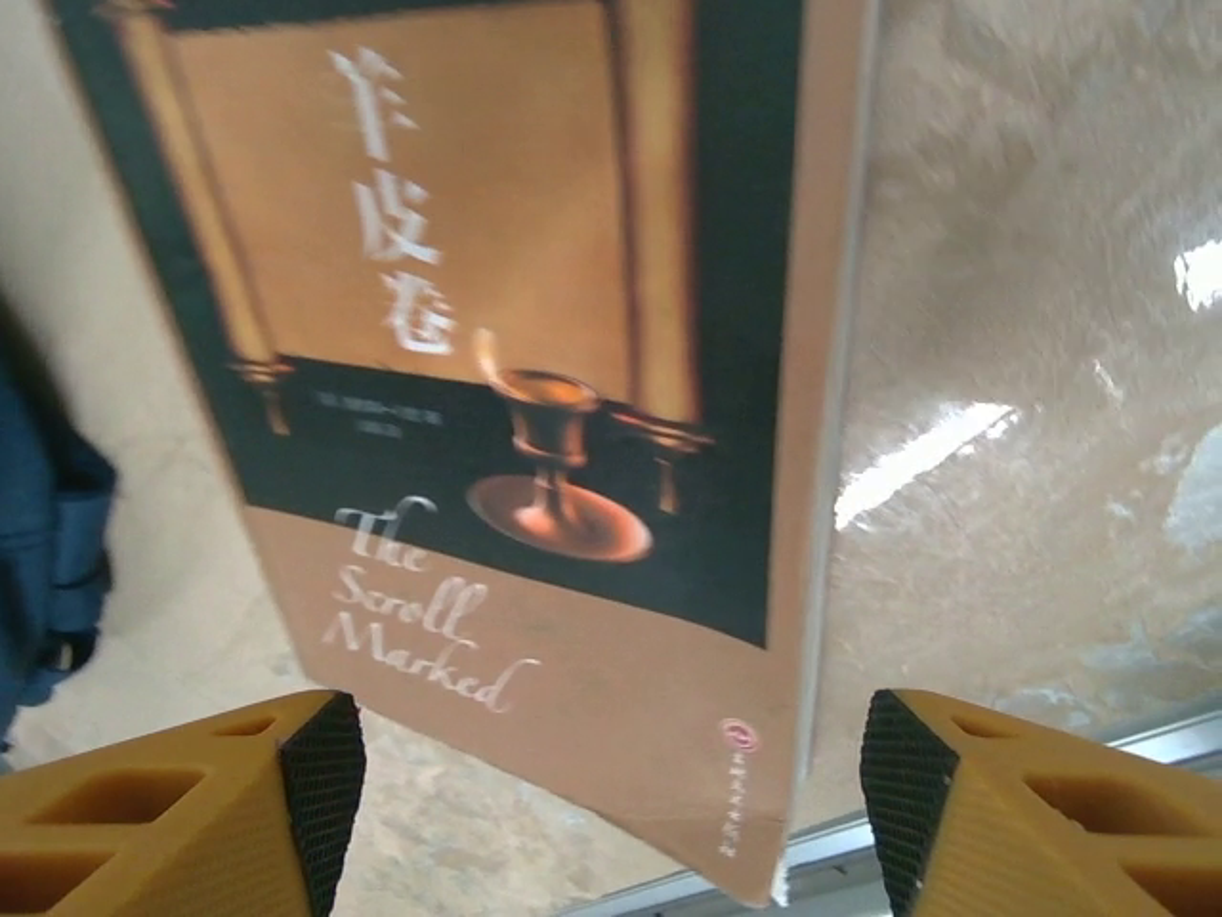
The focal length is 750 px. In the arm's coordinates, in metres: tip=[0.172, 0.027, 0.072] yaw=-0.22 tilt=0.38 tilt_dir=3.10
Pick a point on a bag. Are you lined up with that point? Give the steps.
Bag: pixel (58, 486)
Going straight down, the gripper lands at: (707, 532)
Gap right in the image ≈ -0.202 m
Gap up in the image ≈ -0.044 m (as if seen from straight overhead; perspective puts the point's pixel above the landing spot)
Image right, in the arm's axes = (cos(yaw), sin(yaw)) = (cos(-0.22), sin(-0.22)) = (0.976, -0.218)
Image up, in the arm's axes = (-sin(yaw), cos(yaw)) = (0.218, 0.976)
Move = gap right · image right + gap up · image up = -0.202 · (0.976, -0.218) + (-0.044) · (0.218, 0.976) = (-0.207, 0.001) m
New position = tip + move = (0.172, 0.027) + (-0.207, 0.001) = (-0.035, 0.028) m
Length of the move = √((-0.207)² + 0.001²) = 0.207 m
Lined up (within 0.02 m)? 0.207 ≥ 0.02, so no
